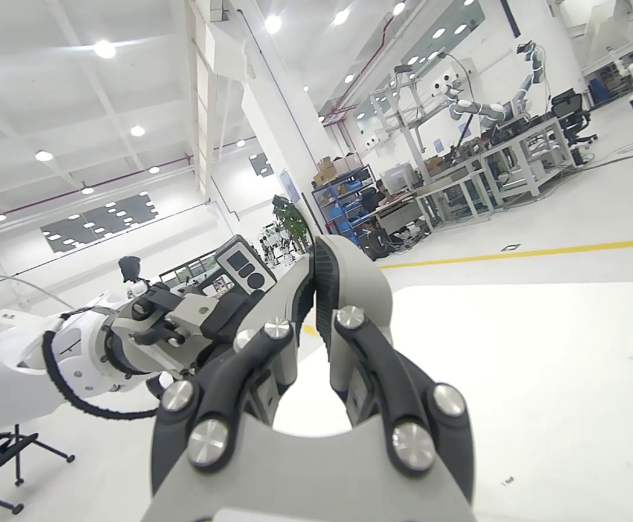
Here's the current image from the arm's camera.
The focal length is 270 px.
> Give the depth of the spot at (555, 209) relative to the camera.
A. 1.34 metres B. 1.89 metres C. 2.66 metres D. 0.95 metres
C
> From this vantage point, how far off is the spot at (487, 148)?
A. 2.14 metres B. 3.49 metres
B
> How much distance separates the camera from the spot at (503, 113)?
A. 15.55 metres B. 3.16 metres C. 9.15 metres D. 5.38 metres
B
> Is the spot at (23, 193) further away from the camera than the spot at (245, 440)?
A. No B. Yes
B
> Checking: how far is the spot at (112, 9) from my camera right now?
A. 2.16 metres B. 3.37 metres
B
